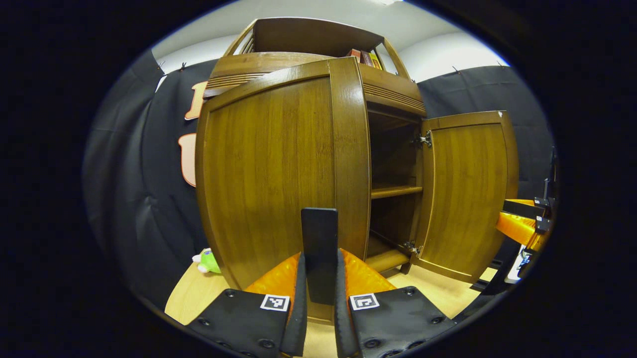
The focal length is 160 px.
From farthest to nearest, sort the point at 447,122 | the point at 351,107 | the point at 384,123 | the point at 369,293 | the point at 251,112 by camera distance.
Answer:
the point at 384,123
the point at 447,122
the point at 251,112
the point at 351,107
the point at 369,293

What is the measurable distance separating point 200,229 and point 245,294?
0.930 metres

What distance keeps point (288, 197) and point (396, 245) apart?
50.4 cm

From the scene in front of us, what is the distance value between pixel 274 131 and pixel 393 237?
54.6 cm

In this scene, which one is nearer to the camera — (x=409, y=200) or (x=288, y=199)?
(x=288, y=199)

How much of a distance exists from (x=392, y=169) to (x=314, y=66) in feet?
1.507

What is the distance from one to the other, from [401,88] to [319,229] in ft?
1.441

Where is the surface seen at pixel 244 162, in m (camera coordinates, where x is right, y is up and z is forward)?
(-0.095, 0.028, 0.190)

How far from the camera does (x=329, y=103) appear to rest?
152 millimetres

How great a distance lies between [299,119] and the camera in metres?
0.164

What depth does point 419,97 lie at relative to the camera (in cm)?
33.3

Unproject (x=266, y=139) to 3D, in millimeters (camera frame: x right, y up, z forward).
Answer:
(-61, 56, 177)

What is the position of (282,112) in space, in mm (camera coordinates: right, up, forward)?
(-41, 92, 168)

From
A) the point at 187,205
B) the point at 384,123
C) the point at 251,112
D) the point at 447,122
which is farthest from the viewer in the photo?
the point at 187,205

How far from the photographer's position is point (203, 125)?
20.9 centimetres

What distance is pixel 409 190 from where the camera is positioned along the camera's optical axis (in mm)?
360

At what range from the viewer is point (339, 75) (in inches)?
5.54

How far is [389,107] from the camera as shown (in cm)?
30.7

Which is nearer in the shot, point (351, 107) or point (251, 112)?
point (351, 107)

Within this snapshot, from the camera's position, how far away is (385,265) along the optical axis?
410mm

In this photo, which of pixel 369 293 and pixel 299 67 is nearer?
pixel 369 293

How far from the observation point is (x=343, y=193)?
159mm

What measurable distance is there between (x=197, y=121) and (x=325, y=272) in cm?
90.8
